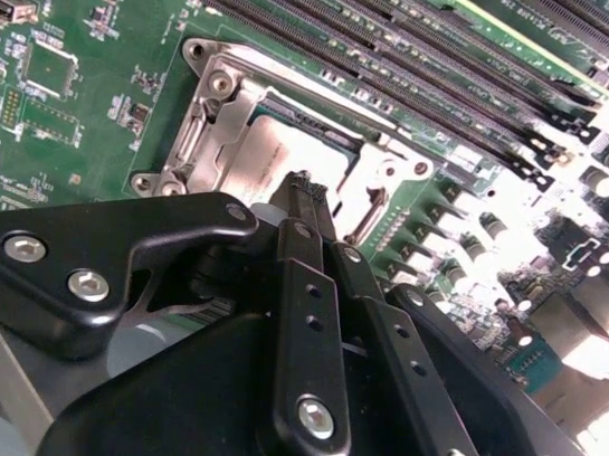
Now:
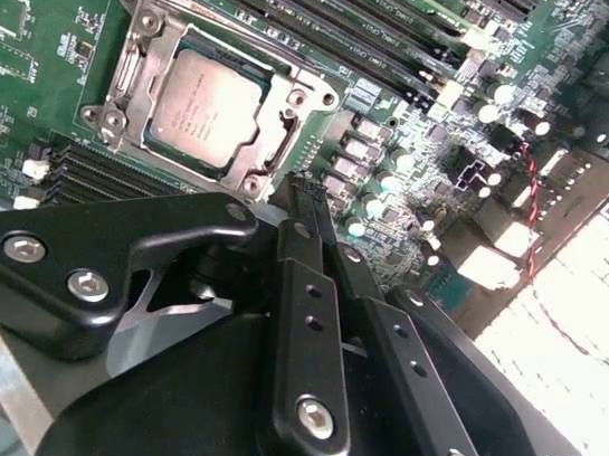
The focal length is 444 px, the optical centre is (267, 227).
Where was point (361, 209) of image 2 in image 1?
[445, 284]
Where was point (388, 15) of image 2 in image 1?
[500, 76]
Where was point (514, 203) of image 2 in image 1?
out of view
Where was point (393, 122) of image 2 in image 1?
[493, 192]
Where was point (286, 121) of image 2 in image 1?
[372, 193]
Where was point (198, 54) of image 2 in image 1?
[276, 120]
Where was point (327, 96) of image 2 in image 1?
[420, 165]
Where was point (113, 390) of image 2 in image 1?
on the gripper
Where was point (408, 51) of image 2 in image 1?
[518, 116]
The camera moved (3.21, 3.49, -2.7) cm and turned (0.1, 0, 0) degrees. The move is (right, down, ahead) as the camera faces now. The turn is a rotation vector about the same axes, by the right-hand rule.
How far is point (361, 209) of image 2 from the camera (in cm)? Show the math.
In image 1: (445, 284)
Lens distortion: small
Corrected for the turn = (445, 284) rotated by (-0.1, 0, 0) degrees = (445, 285)
Disparity in x = 445 − 361 = 84 px
Pixels from centre = 445 − 267 = 178 px
Depth = (focal length × move right − pixels from centre × move ahead) / disparity = (444 × 3.21 − 178 × (-2.7)) / 84 = (1425.24 − (-480.6)) / 84 = 1905.84 / 84 = 22.7 cm
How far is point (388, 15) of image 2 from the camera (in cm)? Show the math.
In image 1: (500, 76)
Lens distortion: small
Corrected for the turn = (500, 76) rotated by (-0.1, 0, 0) degrees = (500, 77)
Disparity in x = 500 − 388 = 112 px
Pixels from centre = 500 − 267 = 233 px
Depth = (focal length × move right − pixels from centre × move ahead) / disparity = (444 × 3.21 − 233 × (-2.7)) / 112 = (1425.24 − (-629.1)) / 112 = 2054.34 / 112 = 18.3 cm
